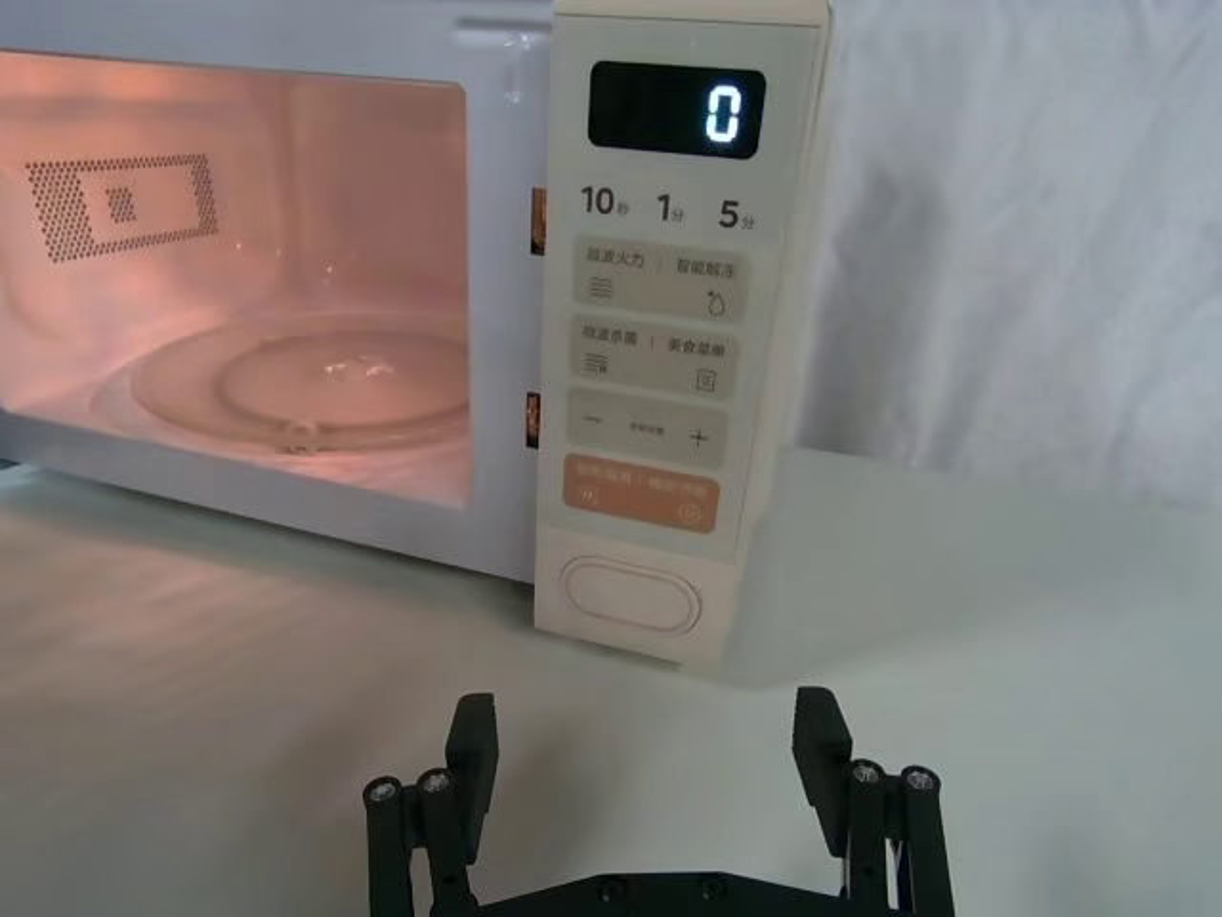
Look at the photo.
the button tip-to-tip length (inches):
2.2
